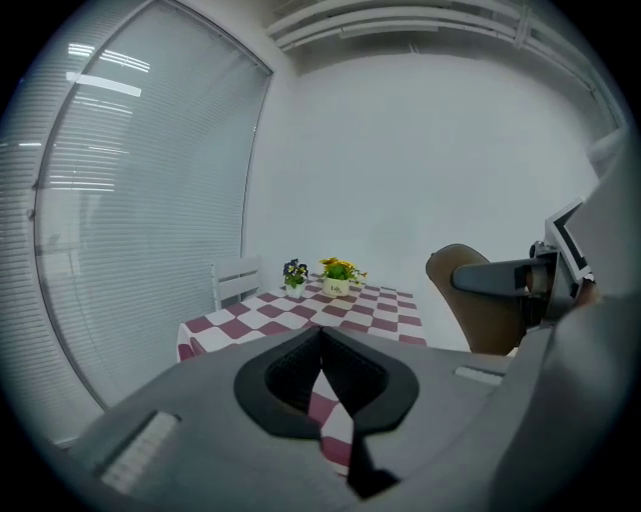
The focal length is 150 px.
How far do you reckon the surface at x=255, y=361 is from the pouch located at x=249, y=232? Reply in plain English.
I can't spot any pouch.
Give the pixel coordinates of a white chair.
x=234, y=280
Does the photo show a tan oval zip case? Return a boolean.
false
